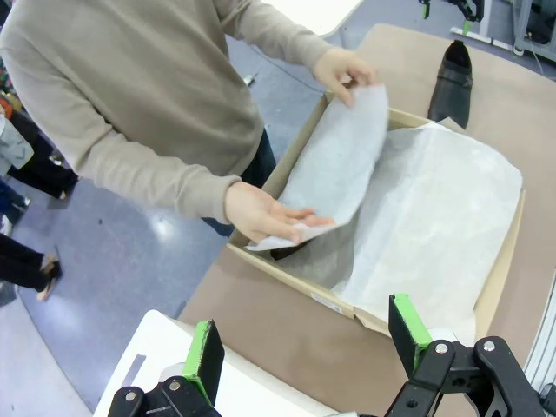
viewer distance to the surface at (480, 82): 0.612 m.
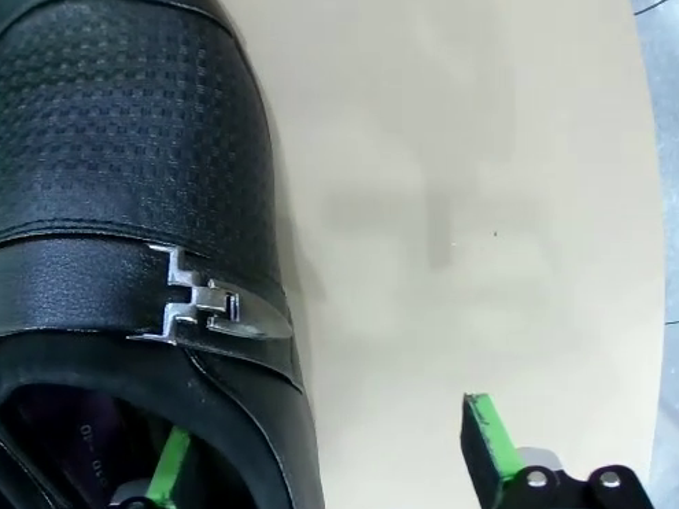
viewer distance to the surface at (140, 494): 0.098 m.
